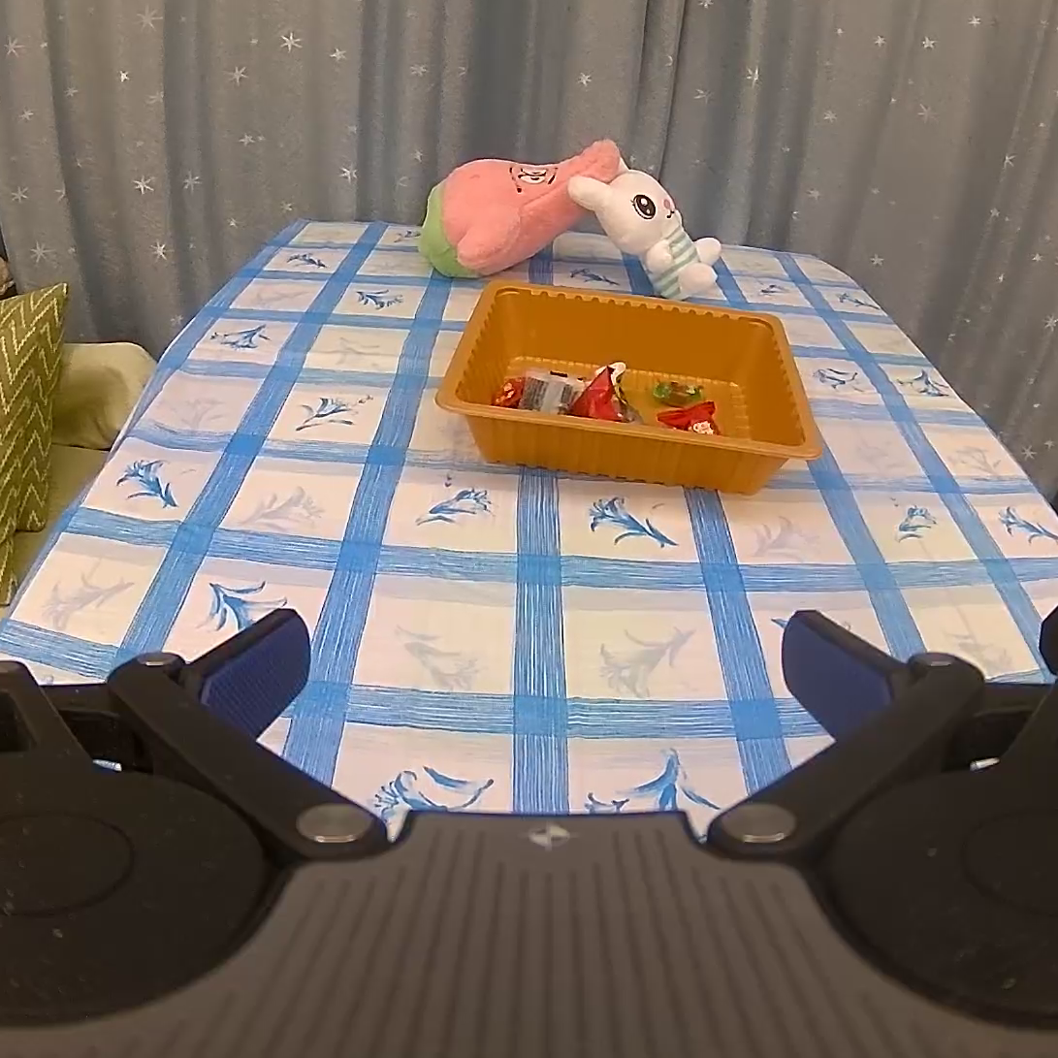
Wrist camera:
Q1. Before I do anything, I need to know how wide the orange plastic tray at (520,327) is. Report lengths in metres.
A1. 0.272 metres wide.

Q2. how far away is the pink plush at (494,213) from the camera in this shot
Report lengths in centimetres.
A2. 75.4 centimetres.

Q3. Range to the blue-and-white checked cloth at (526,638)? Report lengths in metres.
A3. The blue-and-white checked cloth at (526,638) sits about 0.408 metres away.

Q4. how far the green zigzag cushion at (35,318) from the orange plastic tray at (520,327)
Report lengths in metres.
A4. About 0.748 metres apart.

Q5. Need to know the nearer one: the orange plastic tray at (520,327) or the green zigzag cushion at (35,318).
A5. Closer: the orange plastic tray

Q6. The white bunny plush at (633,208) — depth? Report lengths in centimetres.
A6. I'd say 74.6 centimetres.

